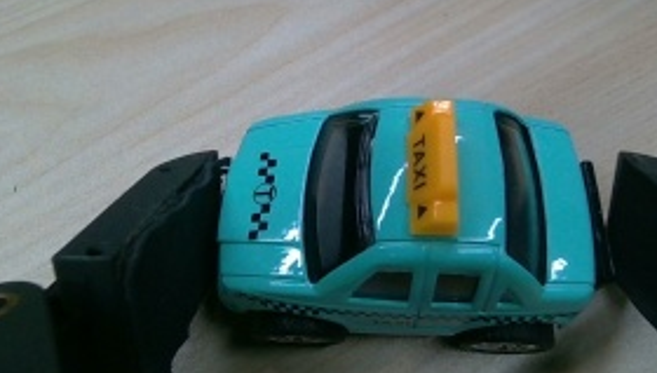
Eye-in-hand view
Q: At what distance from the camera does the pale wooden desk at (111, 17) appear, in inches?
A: 5.4
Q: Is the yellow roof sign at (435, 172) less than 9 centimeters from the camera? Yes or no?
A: yes
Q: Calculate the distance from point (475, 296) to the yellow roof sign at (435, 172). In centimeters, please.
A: 1.9
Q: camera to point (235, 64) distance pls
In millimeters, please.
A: 127
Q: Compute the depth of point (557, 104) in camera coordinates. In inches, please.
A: 4.5
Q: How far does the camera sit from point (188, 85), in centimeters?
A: 12.6
